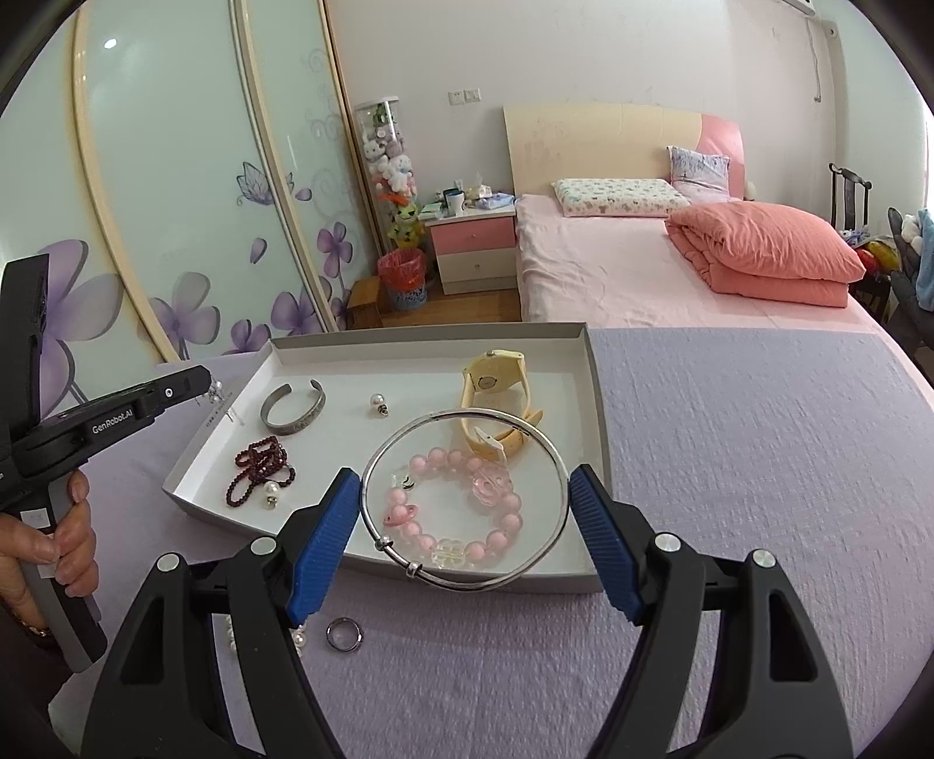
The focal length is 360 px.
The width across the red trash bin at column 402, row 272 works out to 23.4 cm.
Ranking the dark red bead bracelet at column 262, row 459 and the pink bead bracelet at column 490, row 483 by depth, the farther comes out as the dark red bead bracelet.
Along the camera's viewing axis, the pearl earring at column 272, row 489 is 23.0 cm out.
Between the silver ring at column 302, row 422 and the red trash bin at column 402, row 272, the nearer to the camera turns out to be the silver ring.
